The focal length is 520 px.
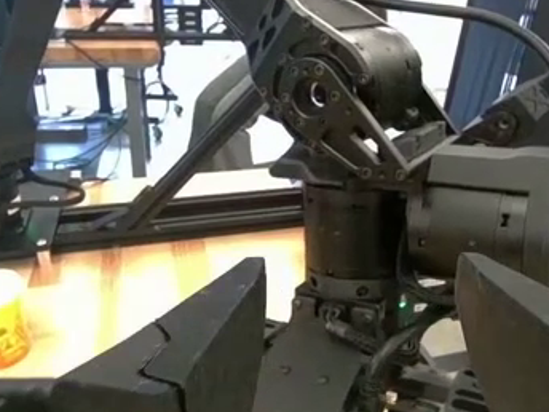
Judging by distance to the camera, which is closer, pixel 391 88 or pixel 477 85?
pixel 391 88

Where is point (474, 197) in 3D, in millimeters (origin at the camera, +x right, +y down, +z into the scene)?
(91, -4, 229)

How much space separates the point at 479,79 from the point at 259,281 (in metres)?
3.355

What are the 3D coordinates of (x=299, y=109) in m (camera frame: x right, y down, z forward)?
(0.012, -0.046, 0.247)

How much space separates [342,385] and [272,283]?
0.955ft

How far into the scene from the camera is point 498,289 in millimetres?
84

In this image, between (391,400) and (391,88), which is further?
(391,400)

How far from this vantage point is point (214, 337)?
7.1 cm

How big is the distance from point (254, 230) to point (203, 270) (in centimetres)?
10.0

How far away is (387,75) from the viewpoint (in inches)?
9.48

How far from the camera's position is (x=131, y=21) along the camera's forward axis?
187.8cm

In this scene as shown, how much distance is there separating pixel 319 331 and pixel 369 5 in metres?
0.182

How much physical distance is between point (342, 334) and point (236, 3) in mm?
179

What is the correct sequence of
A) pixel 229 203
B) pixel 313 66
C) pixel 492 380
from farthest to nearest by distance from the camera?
pixel 229 203, pixel 313 66, pixel 492 380

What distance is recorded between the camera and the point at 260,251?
59.1 centimetres

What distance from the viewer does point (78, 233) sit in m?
0.580

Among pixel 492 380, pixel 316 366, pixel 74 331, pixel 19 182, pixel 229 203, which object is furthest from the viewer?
pixel 229 203

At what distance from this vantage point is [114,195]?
686mm

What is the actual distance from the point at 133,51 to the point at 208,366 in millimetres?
1764

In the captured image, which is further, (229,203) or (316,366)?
(229,203)

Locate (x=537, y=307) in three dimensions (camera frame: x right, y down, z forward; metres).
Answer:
(0.040, 0.015, 0.076)

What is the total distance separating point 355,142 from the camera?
23.6 cm

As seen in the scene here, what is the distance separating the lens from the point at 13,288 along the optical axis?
0.421m
